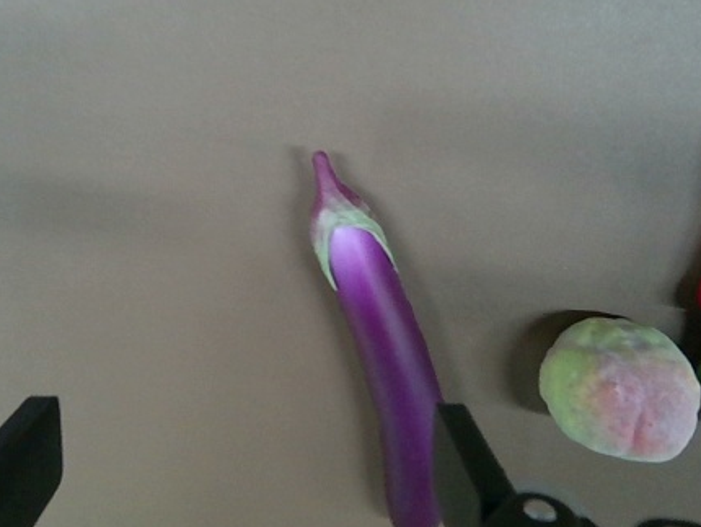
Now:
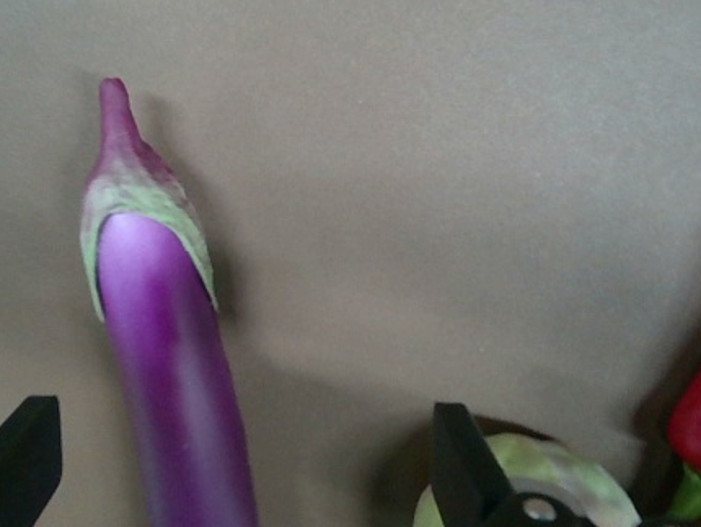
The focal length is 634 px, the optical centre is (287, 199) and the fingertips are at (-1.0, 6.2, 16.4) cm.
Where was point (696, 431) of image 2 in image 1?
out of view
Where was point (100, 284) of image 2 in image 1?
[332, 270]
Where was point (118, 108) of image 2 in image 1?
[325, 168]
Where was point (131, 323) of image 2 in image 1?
[353, 289]
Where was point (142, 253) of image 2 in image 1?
[354, 248]
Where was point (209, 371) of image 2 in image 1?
[400, 308]
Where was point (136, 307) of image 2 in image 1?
[355, 280]
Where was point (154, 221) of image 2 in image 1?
[358, 228]
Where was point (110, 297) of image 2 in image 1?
[339, 277]
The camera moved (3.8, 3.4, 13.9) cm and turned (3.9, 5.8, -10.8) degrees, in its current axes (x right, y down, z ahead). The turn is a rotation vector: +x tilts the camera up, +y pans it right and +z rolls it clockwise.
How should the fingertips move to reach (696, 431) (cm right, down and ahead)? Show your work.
In image 1: out of view, so can't triangulate
Estimated depth ≈ 22.4 cm
Right of the camera ≈ 14.7 cm
Down from the camera ≈ 8.3 cm
Offset = (right, down, depth) - fingertips = (14.7, 8.3, 22.4) - (-1.0, 6.2, 16.4) = (15.7, 2.1, 6.0) cm
Would closing now pinch that exact spot? no
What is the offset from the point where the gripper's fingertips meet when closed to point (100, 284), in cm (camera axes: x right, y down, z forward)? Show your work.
In image 1: (332, 270)
Lens distortion: small
Corrected for the turn = (332, 270) rotated by (-3.9, -5.8, 10.8) degrees = (250, 315)
Shift in x = 250 - 100 = 150 px
Pixels from centre = 250 - 287 = -37 px
Depth = (focal length · move right - pixels from centre · move ahead) / shift = (634 · 3.8 - (-37) · 13.9) / 150 = (2409.2 - (-514.3)) / 150 = 2923.5 / 150 = 19.5 cm
Right of the camera = (x - centre x) · depth / focal length = (100 - 287) · 19.5 / 634 = -5.8 cm
Down from the camera = (y - centre y) · depth / focal length = (284 - 199) · 19.5 / 634 = 2.6 cm
Offset = (right, down, depth) - fingertips = (-5.8, 2.6, 19.5) - (-1.0, 6.2, 16.4) = (-4.8, -3.6, 3.1) cm
Would closing now pinch that exact spot? no
